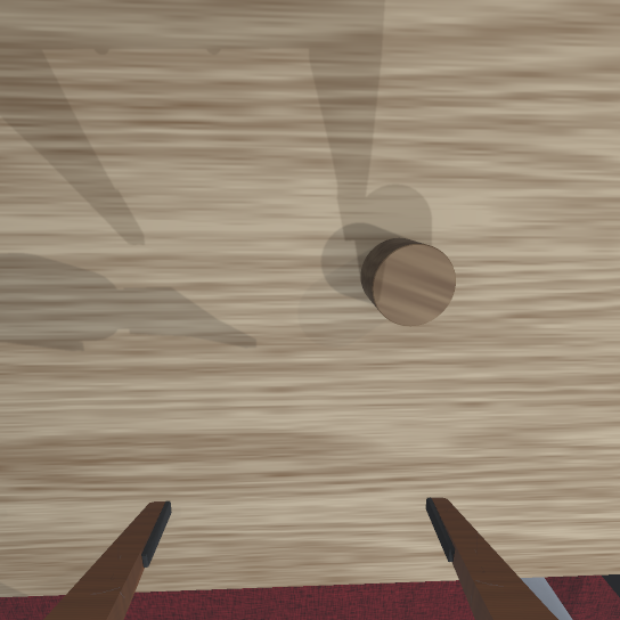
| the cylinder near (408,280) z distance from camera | 16.5 centimetres. |
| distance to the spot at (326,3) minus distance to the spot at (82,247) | -2.5 centimetres. |
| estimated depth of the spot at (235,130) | 16.9 centimetres. |
